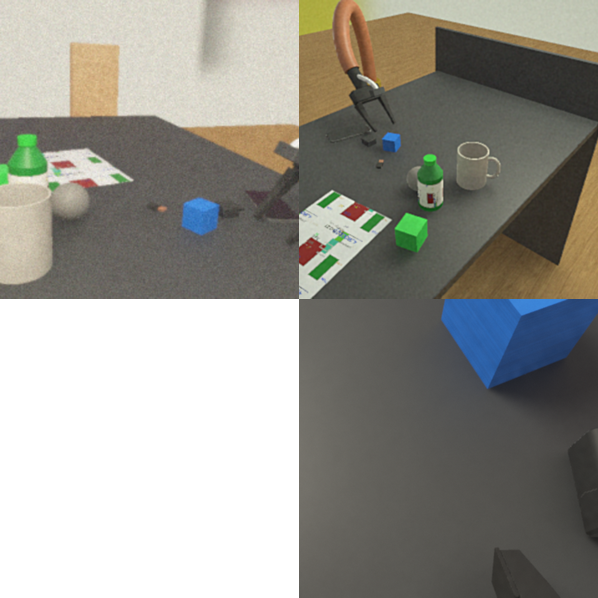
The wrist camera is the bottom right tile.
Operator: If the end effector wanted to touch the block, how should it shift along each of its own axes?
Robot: 5.1 centimetres right, 6.8 centimetres up, 3.9 centimetres forward.
